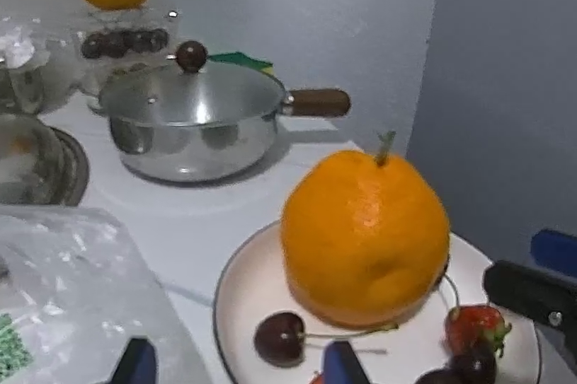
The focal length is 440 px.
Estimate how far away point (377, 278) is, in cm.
20.0
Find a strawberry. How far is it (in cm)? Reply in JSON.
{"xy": [469, 323], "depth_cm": 21.3}
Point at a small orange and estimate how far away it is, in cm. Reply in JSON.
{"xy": [366, 230], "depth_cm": 19.5}
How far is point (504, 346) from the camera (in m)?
0.210
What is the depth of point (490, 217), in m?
0.460
